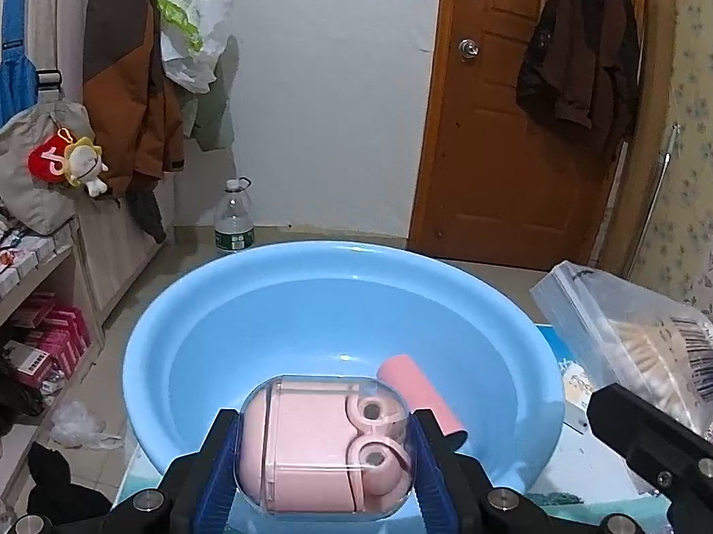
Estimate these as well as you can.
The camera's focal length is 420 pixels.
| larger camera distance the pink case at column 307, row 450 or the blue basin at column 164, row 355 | The blue basin |
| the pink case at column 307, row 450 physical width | 4.2 cm |
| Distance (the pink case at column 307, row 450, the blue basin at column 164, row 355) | 16.8 cm |
